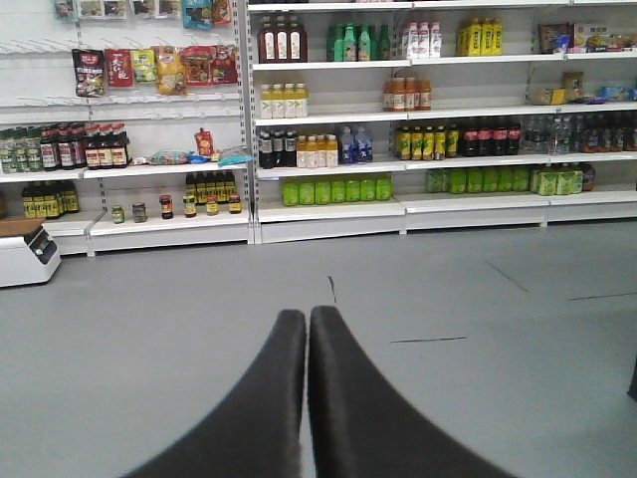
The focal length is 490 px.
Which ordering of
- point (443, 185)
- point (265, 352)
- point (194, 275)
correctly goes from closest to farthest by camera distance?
point (265, 352) → point (194, 275) → point (443, 185)

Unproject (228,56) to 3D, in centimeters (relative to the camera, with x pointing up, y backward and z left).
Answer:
(94.4, -289.2, 46.5)

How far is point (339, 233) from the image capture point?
2.925 metres

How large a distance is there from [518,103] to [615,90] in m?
0.612

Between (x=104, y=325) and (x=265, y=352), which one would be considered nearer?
(x=265, y=352)

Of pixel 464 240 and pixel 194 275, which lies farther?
pixel 464 240

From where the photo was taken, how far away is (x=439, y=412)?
1474 millimetres

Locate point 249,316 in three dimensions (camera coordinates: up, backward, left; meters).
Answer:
(-0.412, -2.051, 0.244)

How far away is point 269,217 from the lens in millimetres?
2860

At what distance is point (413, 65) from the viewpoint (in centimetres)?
274.8

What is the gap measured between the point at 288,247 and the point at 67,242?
1.206 meters

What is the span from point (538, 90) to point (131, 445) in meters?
3.048

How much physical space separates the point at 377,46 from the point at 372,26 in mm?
116

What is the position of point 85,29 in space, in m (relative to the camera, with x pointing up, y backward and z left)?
(1.058, -2.790, 1.252)

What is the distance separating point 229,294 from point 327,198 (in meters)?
1.041

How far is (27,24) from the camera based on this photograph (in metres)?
2.737

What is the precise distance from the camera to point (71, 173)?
2.666m

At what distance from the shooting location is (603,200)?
306.2cm

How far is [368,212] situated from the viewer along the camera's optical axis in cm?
292.3

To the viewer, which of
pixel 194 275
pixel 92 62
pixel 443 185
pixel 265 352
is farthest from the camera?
pixel 443 185

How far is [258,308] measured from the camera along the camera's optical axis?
2119 mm

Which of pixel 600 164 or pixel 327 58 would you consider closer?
pixel 327 58

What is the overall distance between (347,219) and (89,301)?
1.437 meters
